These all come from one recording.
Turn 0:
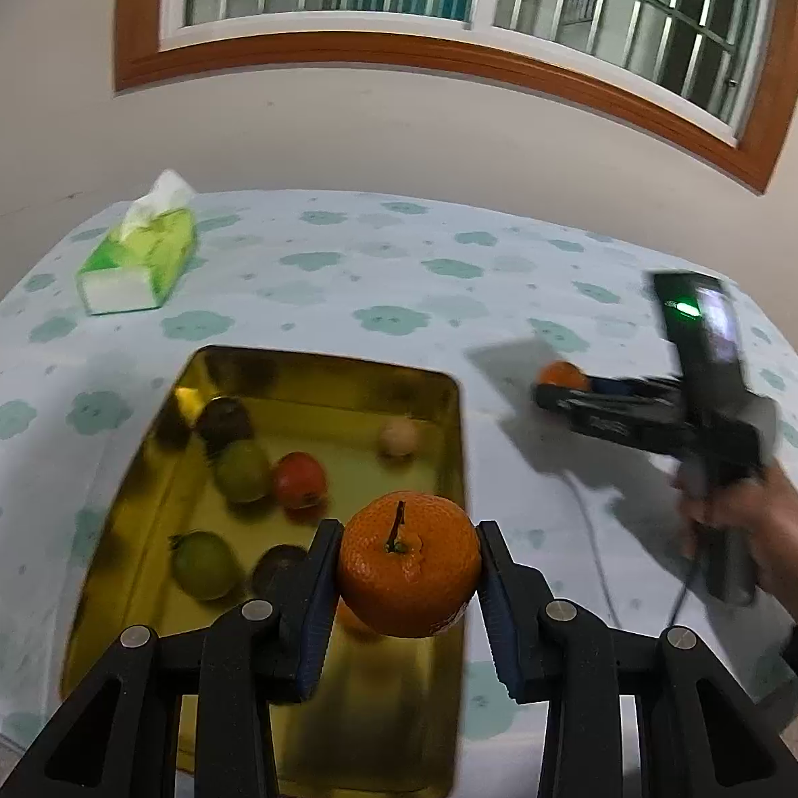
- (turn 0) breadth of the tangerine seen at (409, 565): 3.4cm
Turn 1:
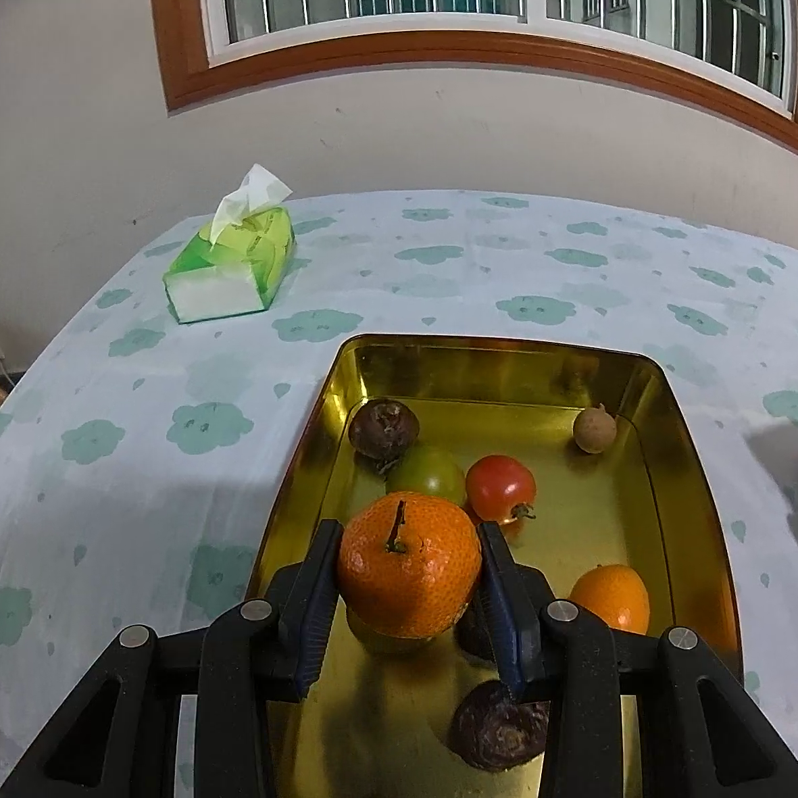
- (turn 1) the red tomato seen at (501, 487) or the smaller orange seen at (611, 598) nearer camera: the smaller orange
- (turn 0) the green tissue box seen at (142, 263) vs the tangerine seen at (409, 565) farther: the green tissue box
